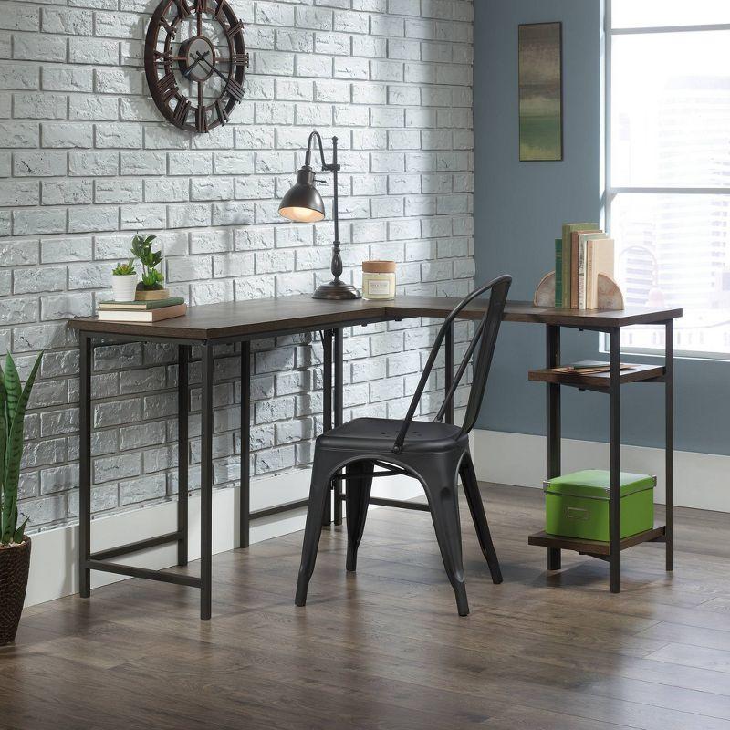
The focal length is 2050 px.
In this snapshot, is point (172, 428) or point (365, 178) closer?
point (172, 428)

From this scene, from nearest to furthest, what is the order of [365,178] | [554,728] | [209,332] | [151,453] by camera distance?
[554,728] → [209,332] → [151,453] → [365,178]

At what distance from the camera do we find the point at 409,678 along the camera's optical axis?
4.70 m

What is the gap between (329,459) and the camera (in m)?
5.51

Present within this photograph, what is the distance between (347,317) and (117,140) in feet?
2.80

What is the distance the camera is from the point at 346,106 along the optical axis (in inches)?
284

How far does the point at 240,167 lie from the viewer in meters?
6.55

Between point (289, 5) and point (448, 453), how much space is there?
80.3 inches

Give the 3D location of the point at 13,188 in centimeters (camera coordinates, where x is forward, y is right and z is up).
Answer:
(541, -93, 47)

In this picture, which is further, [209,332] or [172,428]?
[172,428]

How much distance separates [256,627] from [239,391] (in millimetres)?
1456

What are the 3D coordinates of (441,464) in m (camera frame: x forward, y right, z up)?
(5.36, 0.20, -0.26)

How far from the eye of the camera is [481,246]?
27.2 ft

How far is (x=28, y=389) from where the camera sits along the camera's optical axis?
5150 mm

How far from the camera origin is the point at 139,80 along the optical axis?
5938mm

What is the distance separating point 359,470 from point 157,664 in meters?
1.33

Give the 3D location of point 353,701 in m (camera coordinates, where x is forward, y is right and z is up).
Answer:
(4.48, -0.02, -0.74)

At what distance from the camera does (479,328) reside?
5461 millimetres

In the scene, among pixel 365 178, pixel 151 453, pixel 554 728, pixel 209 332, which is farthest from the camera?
pixel 365 178

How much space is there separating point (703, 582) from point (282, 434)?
5.41ft

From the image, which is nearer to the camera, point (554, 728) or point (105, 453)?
point (554, 728)

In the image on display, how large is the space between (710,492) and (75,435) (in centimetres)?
270

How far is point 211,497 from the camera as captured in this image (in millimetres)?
5474
